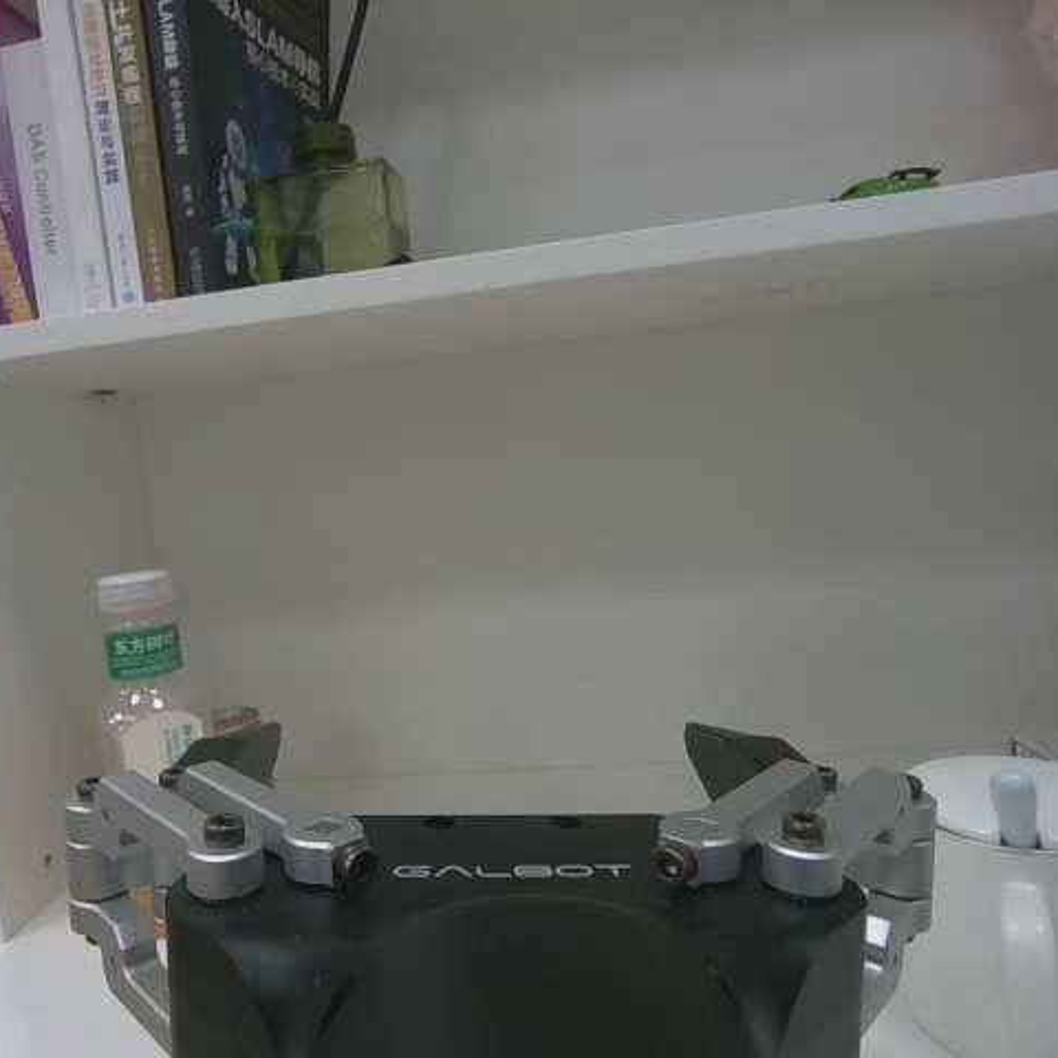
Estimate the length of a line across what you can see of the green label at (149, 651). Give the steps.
Actual size ≈ 3.8 cm
Endpoints: (109, 659), (178, 647)
Size in the image = √((178 - 109)² + (659 - 647)²) = 70 px
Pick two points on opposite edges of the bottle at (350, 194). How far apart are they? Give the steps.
Actual size ≈ 9.1 cm
Endpoints: (257, 206), (401, 188)
Size in the image = √((401 - 257)² + (206 - 188)²) = 145 px
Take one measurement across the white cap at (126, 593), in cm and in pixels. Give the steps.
Actual size ≈ 4.2 cm
Endpoints: (98, 599), (173, 584)
Size in the image = √((173 - 98)² + (599 - 584)²) = 76 px
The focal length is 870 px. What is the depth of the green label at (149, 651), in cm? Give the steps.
Depth = focal length · actual size / size in the image = 870 · 3.8 / 70 = 47.2 cm
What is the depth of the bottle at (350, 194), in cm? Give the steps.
Depth = focal length · actual size / size in the image = 870 · 9.1 / 145 = 54.6 cm
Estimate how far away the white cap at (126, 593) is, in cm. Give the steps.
Depth = focal length · actual size / size in the image = 870 · 4.2 / 76 = 48.1 cm
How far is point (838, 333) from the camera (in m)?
0.61
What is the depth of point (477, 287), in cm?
41.2
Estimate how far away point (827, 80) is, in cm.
59.0
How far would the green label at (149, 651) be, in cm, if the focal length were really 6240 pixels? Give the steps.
Depth = focal length · actual size / size in the image = 6240 · 3.8 / 70 = 338.7 cm
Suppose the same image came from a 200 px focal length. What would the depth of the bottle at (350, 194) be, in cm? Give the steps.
Depth = focal length · actual size / size in the image = 200 · 9.1 / 145 = 12.6 cm
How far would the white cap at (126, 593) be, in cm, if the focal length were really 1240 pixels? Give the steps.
Depth = focal length · actual size / size in the image = 1240 · 4.2 / 76 = 68.5 cm
